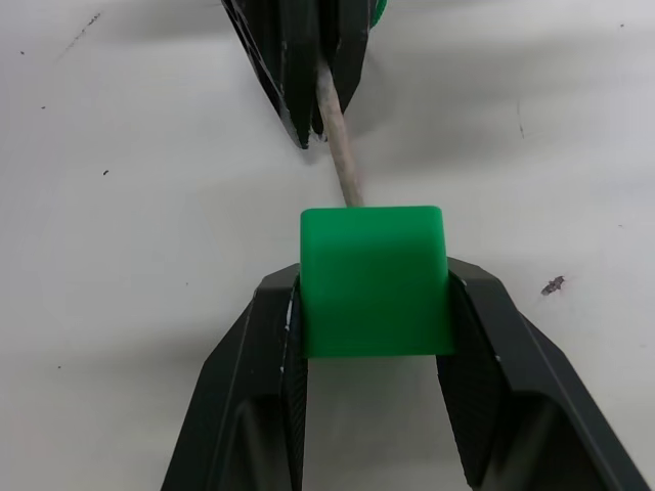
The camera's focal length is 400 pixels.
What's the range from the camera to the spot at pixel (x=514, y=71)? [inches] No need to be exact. 5 in
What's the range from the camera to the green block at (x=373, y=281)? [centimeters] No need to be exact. 8 cm
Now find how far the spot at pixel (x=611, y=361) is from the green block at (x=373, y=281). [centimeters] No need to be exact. 7 cm
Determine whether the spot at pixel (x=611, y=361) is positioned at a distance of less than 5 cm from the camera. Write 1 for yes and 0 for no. 0
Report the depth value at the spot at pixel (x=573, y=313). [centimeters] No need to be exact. 10 cm
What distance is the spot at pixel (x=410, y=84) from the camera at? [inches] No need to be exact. 5 in
